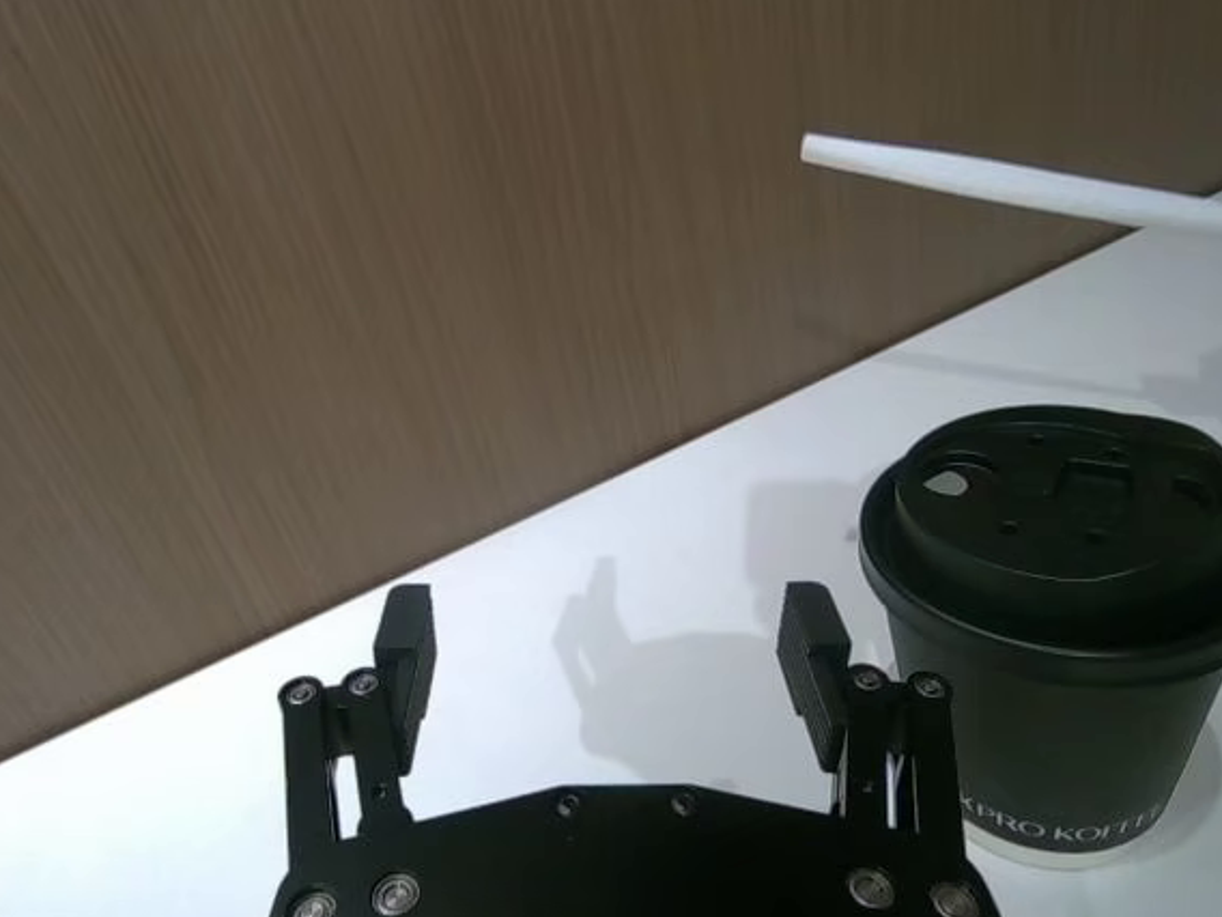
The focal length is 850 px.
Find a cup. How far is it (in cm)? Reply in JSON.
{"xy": [1063, 560], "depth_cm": 17.8}
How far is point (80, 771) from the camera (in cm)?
35.1
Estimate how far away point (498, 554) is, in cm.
41.3
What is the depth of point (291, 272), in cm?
33.3
